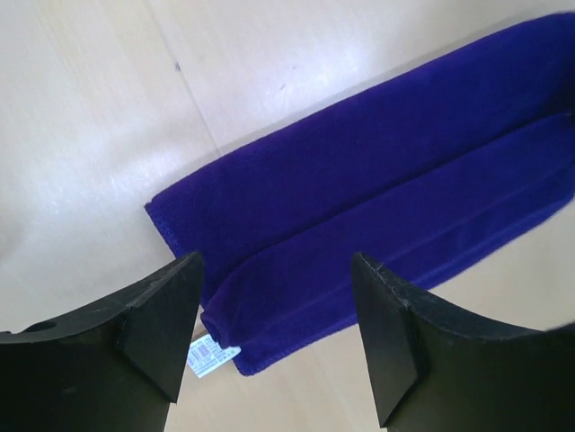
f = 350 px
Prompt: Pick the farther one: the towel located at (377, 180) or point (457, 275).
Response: That would be point (457, 275).

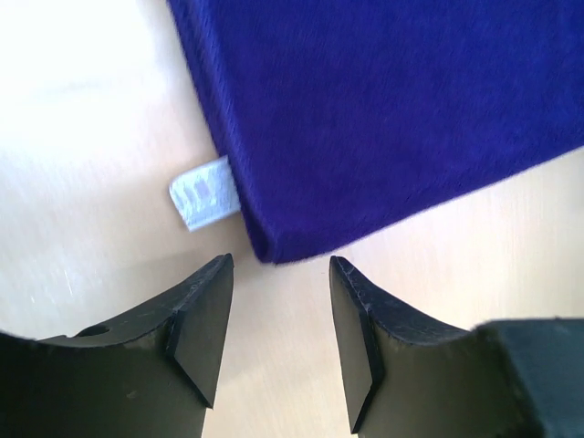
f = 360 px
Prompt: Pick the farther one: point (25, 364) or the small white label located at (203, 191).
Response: That would be the small white label located at (203, 191).

